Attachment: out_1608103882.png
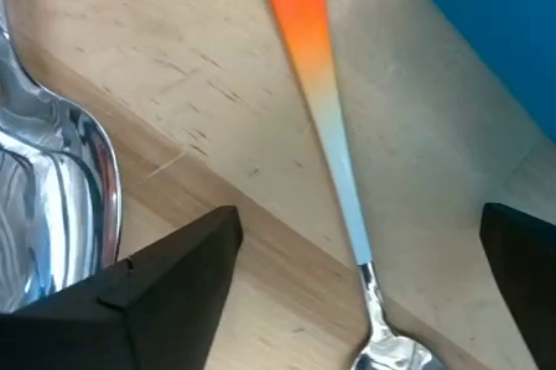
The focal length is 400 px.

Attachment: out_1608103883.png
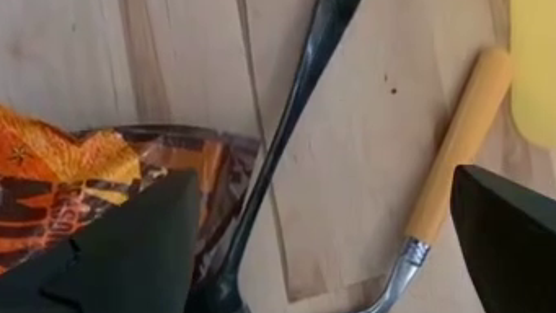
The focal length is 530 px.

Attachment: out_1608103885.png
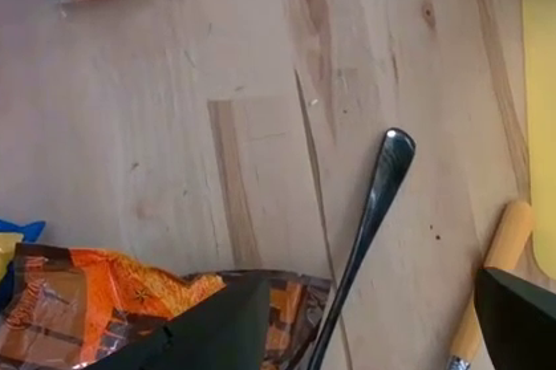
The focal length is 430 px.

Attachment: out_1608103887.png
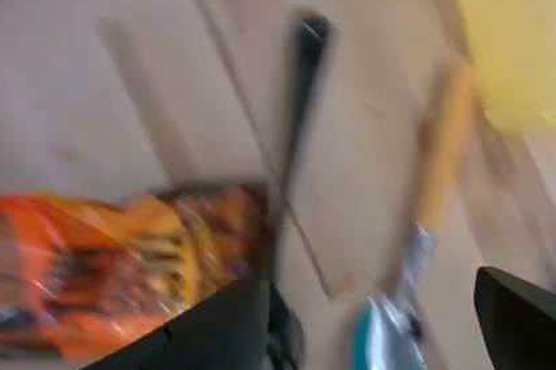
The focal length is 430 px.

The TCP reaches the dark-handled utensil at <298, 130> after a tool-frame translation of 0.032 meters to the left, 0.023 meters up and 0.114 meters forward.
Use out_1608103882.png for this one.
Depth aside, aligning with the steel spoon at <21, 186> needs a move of 0.077 meters to the left and 0.020 meters up.
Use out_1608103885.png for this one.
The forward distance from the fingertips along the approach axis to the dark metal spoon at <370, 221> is 0.104 meters.
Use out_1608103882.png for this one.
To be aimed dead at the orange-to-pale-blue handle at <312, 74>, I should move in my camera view up.
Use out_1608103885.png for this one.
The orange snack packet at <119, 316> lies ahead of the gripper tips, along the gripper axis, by 0.040 meters.
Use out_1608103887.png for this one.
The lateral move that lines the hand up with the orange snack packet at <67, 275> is 0.112 meters to the left.
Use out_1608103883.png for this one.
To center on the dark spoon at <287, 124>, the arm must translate left.
